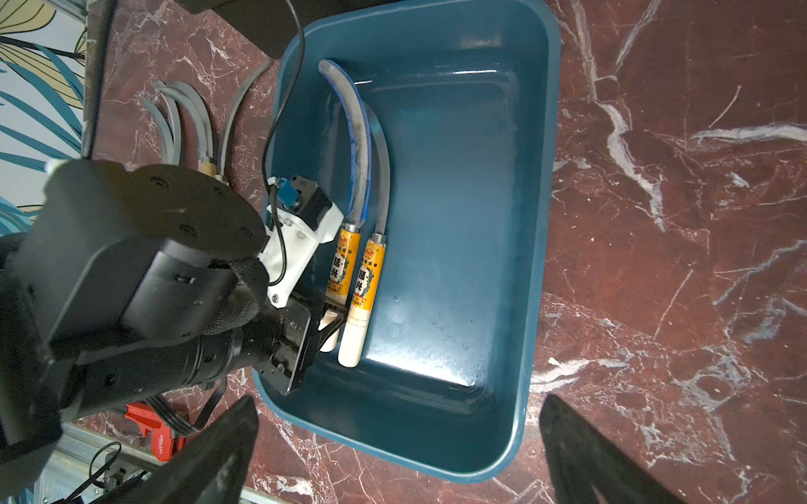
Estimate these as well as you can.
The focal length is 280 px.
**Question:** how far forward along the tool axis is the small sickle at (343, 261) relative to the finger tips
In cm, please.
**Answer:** 19.6

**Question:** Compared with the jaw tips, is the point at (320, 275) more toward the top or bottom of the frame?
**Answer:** top

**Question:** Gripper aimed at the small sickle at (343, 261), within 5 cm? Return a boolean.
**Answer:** false

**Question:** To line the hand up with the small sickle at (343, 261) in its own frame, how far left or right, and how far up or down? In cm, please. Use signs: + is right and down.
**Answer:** (-5.7, 5.5)

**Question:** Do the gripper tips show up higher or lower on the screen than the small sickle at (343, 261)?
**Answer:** lower

